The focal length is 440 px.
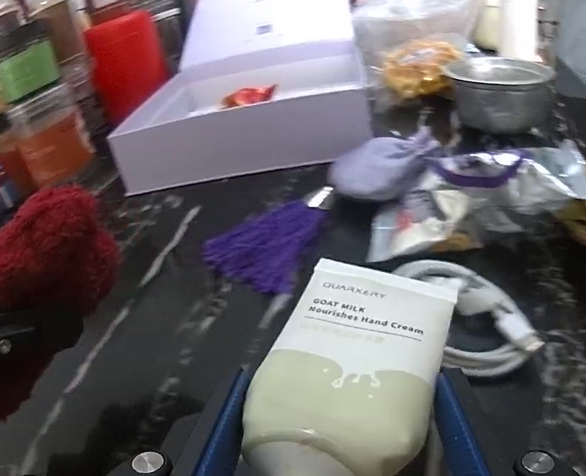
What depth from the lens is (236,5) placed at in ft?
1.837

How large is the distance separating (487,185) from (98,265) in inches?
7.07

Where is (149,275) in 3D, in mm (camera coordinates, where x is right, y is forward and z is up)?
(-92, 269, -23)

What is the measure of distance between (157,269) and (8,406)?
5.87 inches

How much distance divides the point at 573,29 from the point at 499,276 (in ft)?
2.504

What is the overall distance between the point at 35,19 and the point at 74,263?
372mm

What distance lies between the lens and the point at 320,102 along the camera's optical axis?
12.50 inches

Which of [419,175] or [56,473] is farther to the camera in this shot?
[419,175]

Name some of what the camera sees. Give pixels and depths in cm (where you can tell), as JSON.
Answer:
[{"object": "white cable", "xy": [484, 324]}, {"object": "snack bags", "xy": [502, 196], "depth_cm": 19.7}, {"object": "hand cream tube", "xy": [353, 380], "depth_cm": 10.7}, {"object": "lilac pouch", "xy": [378, 168], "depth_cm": 26.2}]

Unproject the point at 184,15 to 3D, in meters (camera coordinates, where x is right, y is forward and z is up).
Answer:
(-0.166, 0.569, 0.325)

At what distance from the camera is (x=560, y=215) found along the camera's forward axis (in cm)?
20.2

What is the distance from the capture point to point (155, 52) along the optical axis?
0.504 m

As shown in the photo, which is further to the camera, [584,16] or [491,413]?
[584,16]

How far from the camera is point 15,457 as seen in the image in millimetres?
168

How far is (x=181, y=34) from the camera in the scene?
579mm

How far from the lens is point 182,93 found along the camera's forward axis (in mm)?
507

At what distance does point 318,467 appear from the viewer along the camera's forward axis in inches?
3.40

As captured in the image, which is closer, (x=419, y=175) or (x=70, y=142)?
(x=419, y=175)
